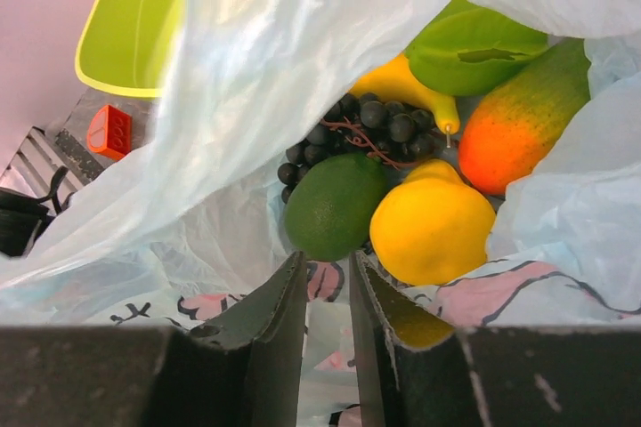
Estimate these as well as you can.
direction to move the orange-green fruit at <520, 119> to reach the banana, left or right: left
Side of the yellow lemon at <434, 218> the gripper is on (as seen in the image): left
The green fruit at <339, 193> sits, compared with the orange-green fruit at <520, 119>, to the left in the photo.
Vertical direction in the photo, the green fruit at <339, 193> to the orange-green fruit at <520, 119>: up.
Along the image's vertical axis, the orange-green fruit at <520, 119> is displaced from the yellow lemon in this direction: up.
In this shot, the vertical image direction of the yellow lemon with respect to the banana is down.
